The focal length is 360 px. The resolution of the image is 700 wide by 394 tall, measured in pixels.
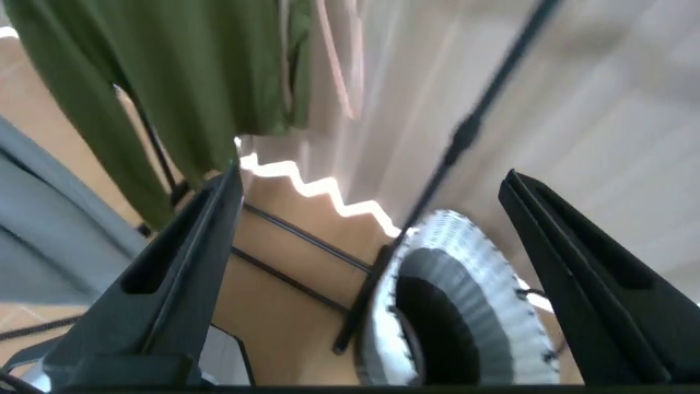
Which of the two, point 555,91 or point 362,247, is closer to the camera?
point 555,91

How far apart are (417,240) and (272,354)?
0.531 metres

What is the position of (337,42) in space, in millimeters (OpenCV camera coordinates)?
(-22, -341, 777)

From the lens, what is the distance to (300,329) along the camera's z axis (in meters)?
1.053

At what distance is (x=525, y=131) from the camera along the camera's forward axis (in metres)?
0.819

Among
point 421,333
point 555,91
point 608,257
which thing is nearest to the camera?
point 608,257

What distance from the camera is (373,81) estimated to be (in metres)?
0.837

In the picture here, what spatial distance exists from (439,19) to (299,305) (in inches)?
33.54

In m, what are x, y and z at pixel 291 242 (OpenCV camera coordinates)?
(-0.184, 0.149, 1.164)

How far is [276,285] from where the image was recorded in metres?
1.099

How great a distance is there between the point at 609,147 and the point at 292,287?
91.3 centimetres

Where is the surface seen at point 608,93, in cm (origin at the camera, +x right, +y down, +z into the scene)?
(50.8, -20.1, 68.0)

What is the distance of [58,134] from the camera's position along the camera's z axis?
1.226 meters

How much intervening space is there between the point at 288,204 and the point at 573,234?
1.145m

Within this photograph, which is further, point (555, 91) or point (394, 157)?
point (394, 157)

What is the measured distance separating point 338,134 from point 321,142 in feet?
0.288

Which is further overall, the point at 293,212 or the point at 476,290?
the point at 293,212

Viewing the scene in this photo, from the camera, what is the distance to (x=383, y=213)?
49.54 inches

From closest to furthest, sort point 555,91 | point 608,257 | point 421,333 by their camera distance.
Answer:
point 608,257, point 555,91, point 421,333

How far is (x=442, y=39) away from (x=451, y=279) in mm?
589

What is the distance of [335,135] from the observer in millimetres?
1056

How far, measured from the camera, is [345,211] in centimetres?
123.7

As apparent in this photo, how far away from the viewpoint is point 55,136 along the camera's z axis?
122.0 centimetres
